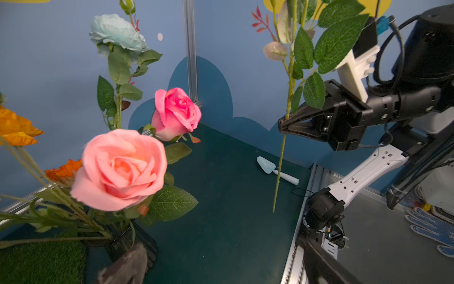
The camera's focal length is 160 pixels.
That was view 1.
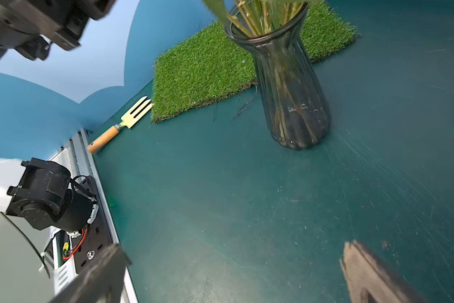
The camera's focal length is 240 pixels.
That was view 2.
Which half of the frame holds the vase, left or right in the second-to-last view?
left
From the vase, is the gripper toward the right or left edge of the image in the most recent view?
left
